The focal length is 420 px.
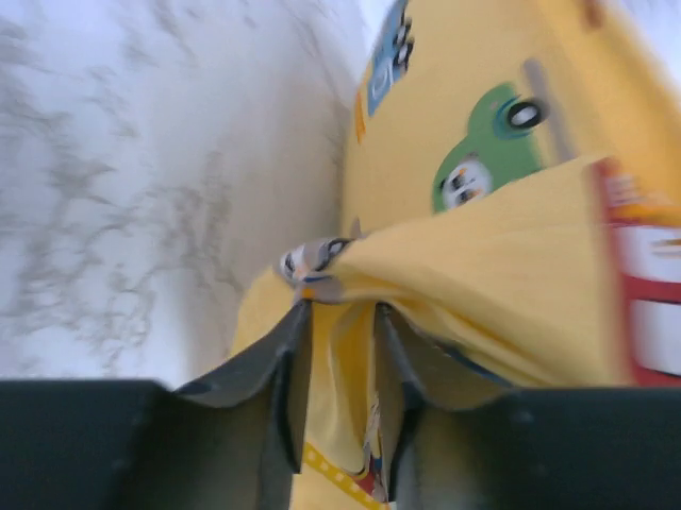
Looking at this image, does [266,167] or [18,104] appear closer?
[18,104]

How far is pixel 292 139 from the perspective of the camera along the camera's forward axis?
35.6 cm

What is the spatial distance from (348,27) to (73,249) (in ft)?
1.106

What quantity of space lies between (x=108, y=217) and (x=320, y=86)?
0.759ft

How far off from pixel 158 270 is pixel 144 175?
5.9cm

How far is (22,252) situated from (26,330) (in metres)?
0.039

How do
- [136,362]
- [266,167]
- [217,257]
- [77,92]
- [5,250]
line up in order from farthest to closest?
[266,167]
[217,257]
[136,362]
[77,92]
[5,250]

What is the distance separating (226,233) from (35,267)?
0.390ft

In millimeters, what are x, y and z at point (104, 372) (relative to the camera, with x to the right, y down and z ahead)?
(-137, 66, 235)

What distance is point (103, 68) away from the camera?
0.233 metres

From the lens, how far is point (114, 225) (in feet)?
0.784

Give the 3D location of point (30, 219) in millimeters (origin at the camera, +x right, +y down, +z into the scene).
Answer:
(-158, -19, 206)

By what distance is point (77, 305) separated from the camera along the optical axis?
223 mm

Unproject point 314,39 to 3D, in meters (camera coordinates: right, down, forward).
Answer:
(-0.029, -0.198, 0.378)

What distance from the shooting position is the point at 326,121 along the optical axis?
39.2 centimetres

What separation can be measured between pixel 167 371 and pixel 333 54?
31.8 cm

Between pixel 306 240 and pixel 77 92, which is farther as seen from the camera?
pixel 306 240

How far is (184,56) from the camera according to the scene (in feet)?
0.897

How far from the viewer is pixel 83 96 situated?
0.225 meters

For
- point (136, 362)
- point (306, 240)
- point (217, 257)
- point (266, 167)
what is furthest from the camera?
point (306, 240)

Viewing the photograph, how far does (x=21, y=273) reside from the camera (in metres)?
0.203

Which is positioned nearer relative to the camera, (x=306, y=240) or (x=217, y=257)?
(x=217, y=257)

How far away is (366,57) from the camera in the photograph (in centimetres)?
44.7
